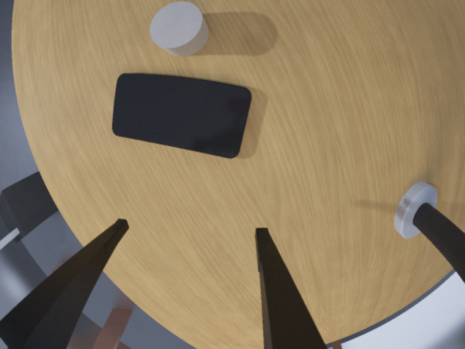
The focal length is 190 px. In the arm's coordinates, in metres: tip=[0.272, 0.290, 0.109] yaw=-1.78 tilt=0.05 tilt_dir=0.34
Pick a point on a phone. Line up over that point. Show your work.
Phone: pixel (182, 113)
Going straight down, the gripper lands at: (211, 174)
Offset right in the image ≈ -0.025 m
Offset up in the image ≈ 0.063 m
Image right, in the arm's axes = (cos(yaw), sin(yaw)) = (cos(-1.78), sin(-1.78)) = (-0.208, -0.978)
Image up, in the arm's axes = (-sin(yaw), cos(yaw)) = (0.978, -0.208)
Move = offset right × image right + offset up × image up = -0.025 × (-0.208, -0.978) + 0.063 × (0.978, -0.208) = (0.067, 0.011) m
Goal = tip + move = (0.272, 0.290) + (0.067, 0.011) = (0.339, 0.301) m
Distance to move = √(0.067² + 0.011²) = 0.068 m
Lined up to begin with (within 0.02 m)? 0.068 ≥ 0.02, so no
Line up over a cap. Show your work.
Cap: pixel (179, 28)
Going straight down, the gripper lands at: (211, 174)
Offset right in the image ≈ -0.020 m
Offset up in the image ≈ 0.138 m
Image right, in the arm's axes = (cos(yaw), sin(yaw)) = (cos(-1.78), sin(-1.78)) = (-0.208, -0.978)
Image up, in the arm's axes = (-sin(yaw), cos(yaw)) = (0.978, -0.208)
Move = offset right × image right + offset up × image up = -0.020 × (-0.208, -0.978) + 0.138 × (0.978, -0.208) = (0.139, -0.009) m
Goal = tip + move = (0.272, 0.290) + (0.139, -0.009) = (0.411, 0.281) m
Distance to move = √(0.139² + (-0.009)²) = 0.139 m
Lined up to begin with (within 0.02 m)? 0.139 ≥ 0.02, so no
